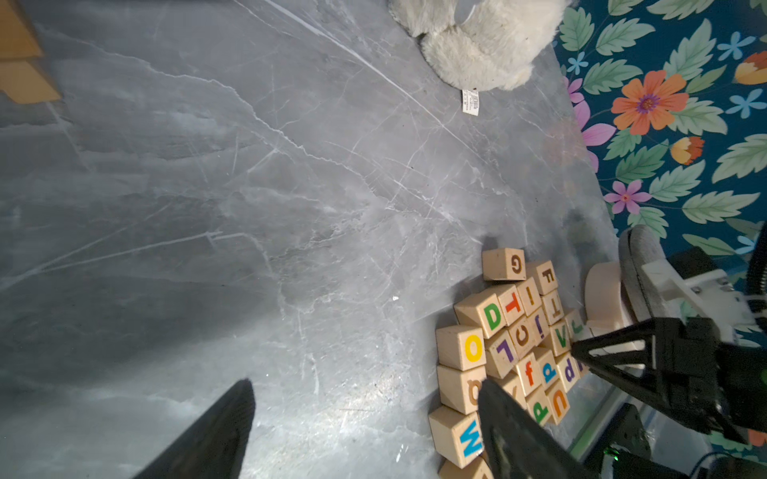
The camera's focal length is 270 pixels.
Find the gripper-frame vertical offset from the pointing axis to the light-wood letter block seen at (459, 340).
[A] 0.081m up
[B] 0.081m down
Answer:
B
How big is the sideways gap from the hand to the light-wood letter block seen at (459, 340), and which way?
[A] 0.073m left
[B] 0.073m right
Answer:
B
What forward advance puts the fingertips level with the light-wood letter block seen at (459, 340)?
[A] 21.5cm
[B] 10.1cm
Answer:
B
